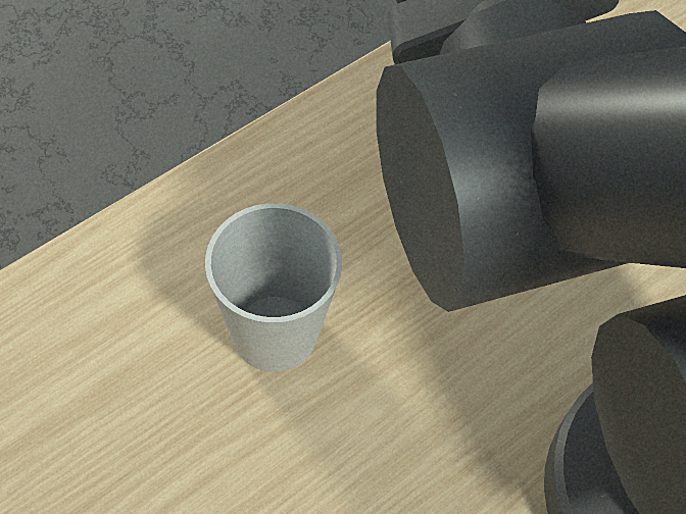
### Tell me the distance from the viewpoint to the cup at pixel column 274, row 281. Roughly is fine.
661 mm from the camera.

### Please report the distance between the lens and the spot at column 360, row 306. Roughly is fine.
It's about 677 mm away.

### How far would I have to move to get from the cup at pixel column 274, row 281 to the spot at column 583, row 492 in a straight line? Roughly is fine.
roughly 212 mm

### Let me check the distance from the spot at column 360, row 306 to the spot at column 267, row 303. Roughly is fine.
Approximately 56 mm.

